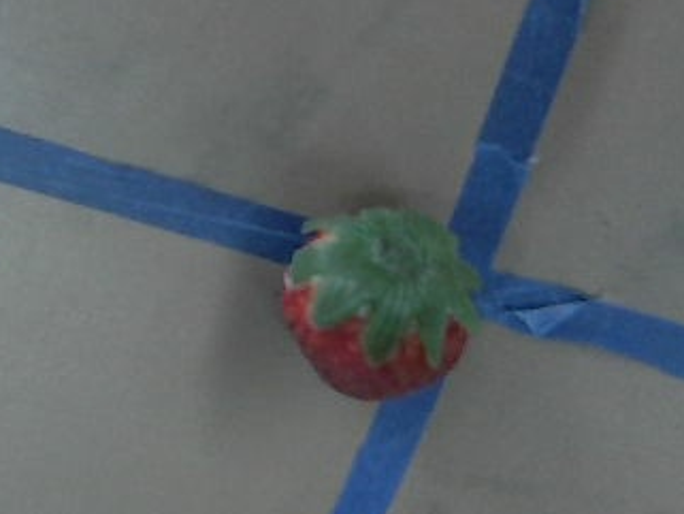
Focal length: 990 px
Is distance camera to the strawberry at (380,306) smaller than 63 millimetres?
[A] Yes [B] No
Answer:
B
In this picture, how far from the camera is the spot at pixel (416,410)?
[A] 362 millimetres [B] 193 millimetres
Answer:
B
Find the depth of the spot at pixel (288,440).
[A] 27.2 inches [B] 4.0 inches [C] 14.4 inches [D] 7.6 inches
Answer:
D
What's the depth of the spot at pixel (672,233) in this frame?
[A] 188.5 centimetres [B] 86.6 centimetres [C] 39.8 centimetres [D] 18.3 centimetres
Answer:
D
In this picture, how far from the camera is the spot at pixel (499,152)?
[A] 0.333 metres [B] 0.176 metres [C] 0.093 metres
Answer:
B
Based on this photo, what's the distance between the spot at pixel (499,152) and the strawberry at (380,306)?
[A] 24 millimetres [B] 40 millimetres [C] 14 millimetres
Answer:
B
